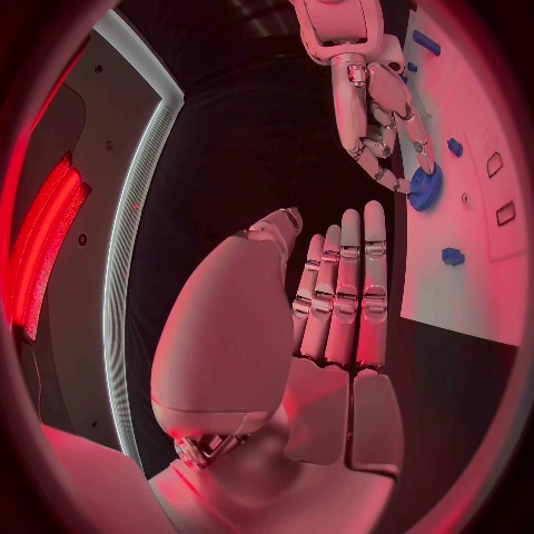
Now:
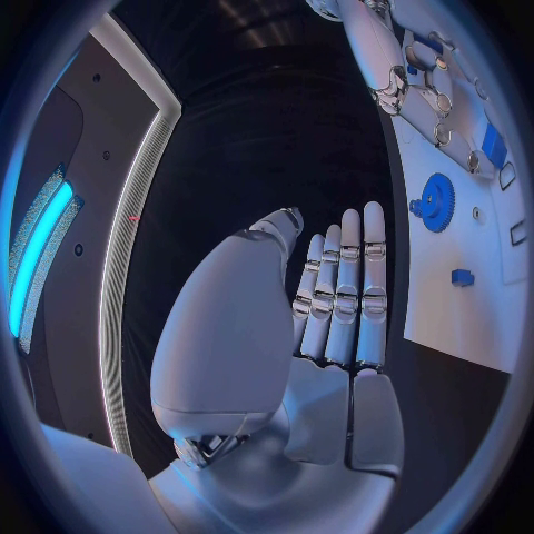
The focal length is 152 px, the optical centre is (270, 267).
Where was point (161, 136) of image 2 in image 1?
[164, 125]
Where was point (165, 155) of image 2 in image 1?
[167, 144]
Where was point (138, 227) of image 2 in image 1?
[141, 216]
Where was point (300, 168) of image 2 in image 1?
[304, 157]
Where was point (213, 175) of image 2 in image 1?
[217, 163]
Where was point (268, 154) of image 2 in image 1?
[272, 143]
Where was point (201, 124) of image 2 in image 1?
[205, 113]
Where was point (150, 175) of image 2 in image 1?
[153, 164]
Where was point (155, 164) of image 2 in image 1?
[157, 153]
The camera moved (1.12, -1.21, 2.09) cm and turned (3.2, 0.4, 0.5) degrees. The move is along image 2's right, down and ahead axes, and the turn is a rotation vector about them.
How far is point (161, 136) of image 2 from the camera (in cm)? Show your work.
In image 1: (164, 125)
Lens distortion: too large to triangulate
Estimated depth ≈ 102.0 cm
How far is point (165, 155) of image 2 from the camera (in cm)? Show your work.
In image 1: (167, 144)
Lens distortion: too large to triangulate
Estimated depth ≈ 100.8 cm
